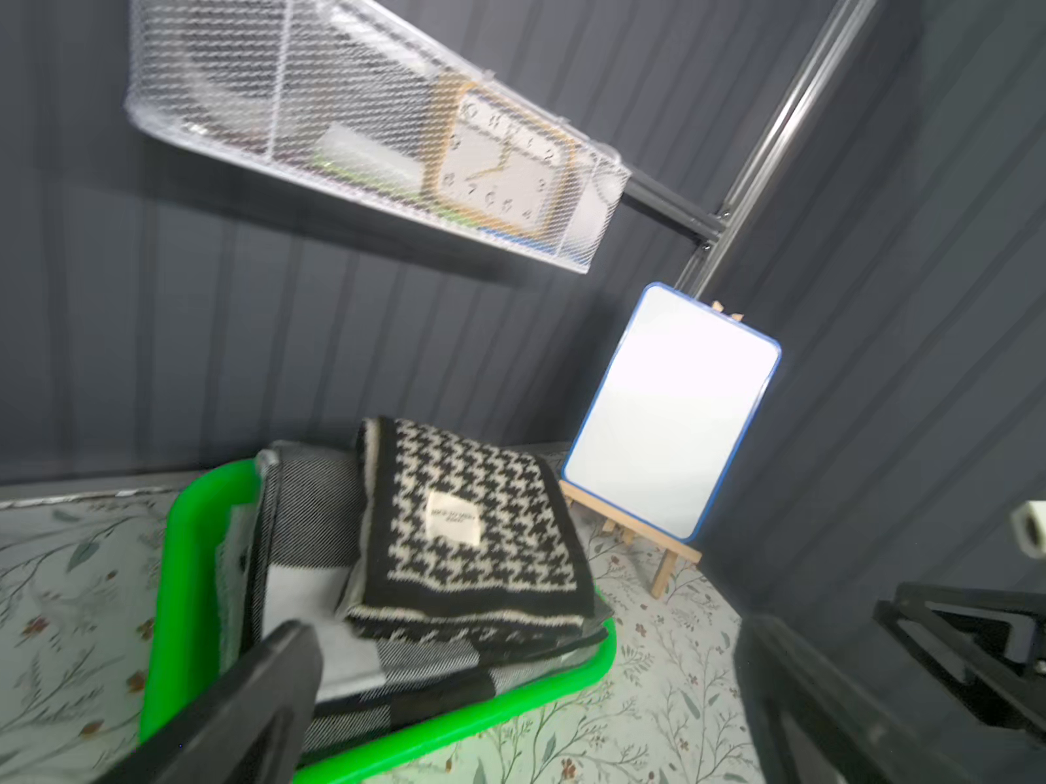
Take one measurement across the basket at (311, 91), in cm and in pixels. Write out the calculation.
Actual size ≈ 38.3 cm
Edge pixels: (132, 27), (624, 184)
Size in pixels = √((624 - 132)² + (184 - 27)²) = 516 px
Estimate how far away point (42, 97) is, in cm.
29.4
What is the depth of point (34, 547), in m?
0.375
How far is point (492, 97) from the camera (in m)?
0.386
